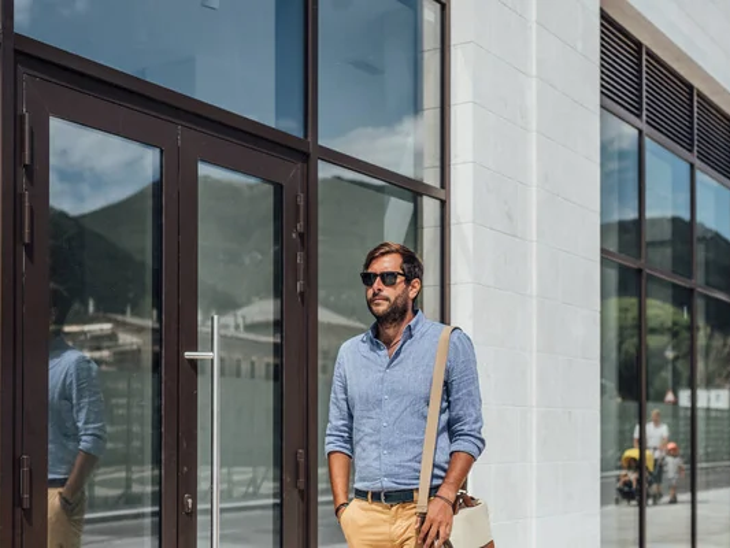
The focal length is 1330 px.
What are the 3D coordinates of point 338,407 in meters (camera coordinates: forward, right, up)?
(5.43, -0.11, -0.54)

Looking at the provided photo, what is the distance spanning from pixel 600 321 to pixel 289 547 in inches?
180

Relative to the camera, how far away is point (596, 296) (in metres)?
10.2

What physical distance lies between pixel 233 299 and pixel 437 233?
7.49 feet

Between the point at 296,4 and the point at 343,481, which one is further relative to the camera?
the point at 296,4

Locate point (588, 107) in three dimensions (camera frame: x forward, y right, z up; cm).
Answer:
(1018, 171, 127)

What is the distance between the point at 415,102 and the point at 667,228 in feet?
15.9

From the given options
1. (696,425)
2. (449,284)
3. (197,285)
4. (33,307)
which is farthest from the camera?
(696,425)

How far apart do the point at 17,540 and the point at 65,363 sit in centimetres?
72

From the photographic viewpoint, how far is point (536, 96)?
30.2 feet

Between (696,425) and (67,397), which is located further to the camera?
(696,425)

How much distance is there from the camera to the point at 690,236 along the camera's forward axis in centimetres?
1319

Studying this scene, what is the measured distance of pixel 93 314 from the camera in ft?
18.2

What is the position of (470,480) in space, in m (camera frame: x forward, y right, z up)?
(8.19, 0.65, -1.27)

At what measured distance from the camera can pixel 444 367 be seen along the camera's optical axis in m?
5.12

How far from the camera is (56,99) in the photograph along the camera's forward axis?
5.39 metres

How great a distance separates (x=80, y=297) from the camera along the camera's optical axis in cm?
548

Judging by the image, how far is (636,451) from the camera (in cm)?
1153

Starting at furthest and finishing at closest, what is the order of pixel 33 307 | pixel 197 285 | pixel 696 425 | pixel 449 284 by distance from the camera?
1. pixel 696 425
2. pixel 449 284
3. pixel 197 285
4. pixel 33 307

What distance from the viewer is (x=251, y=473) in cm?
650

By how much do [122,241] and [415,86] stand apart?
3123 millimetres

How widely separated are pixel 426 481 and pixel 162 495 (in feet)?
4.58
